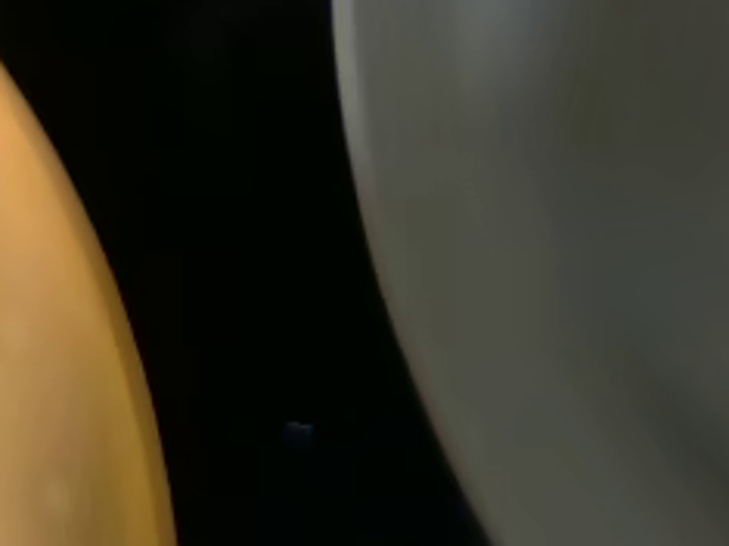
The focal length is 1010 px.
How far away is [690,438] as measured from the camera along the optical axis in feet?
0.31

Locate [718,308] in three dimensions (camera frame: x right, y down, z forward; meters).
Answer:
(0.030, 0.003, 0.095)

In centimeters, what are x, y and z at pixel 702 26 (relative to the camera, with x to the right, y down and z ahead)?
(2.8, -2.1, 9.4)

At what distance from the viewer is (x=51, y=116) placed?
0.10 metres

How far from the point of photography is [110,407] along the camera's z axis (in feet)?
0.31

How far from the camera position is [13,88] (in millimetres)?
97

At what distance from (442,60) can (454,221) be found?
14mm

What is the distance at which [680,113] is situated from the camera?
9.4 cm

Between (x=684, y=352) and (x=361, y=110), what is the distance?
35 millimetres

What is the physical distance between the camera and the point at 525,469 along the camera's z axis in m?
0.09

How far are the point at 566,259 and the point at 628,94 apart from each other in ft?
0.05

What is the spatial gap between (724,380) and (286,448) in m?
0.04

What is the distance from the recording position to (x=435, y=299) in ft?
0.29

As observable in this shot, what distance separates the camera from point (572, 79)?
9.3 cm

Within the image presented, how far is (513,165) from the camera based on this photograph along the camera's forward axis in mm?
91

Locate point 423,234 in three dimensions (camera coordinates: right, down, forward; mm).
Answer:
(5, -3, 89)

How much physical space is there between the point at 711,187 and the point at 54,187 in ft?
0.20
